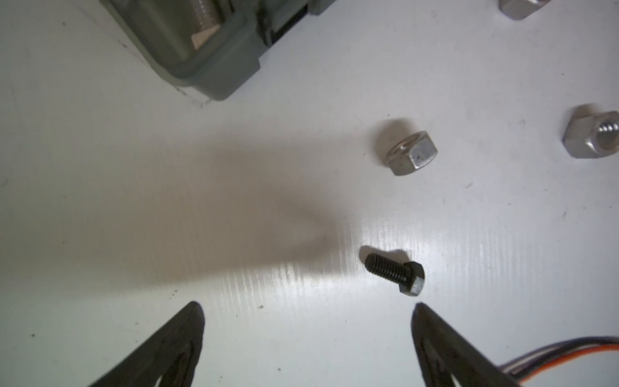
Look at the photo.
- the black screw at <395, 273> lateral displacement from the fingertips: Right: 5.0 centimeters.
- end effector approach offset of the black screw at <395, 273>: 2.9 centimeters.
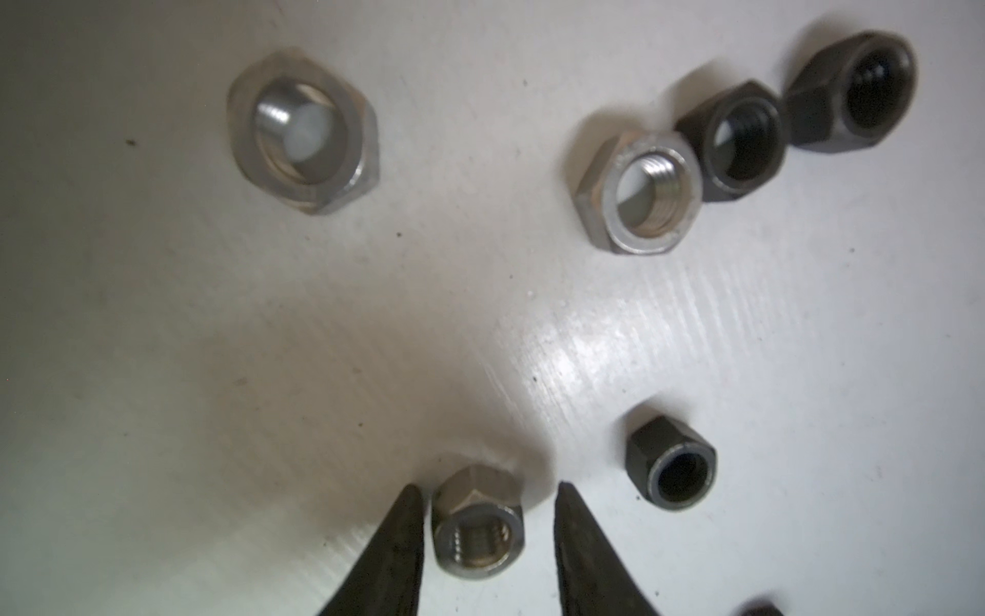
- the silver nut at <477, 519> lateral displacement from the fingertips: Left: 0.4 centimeters.
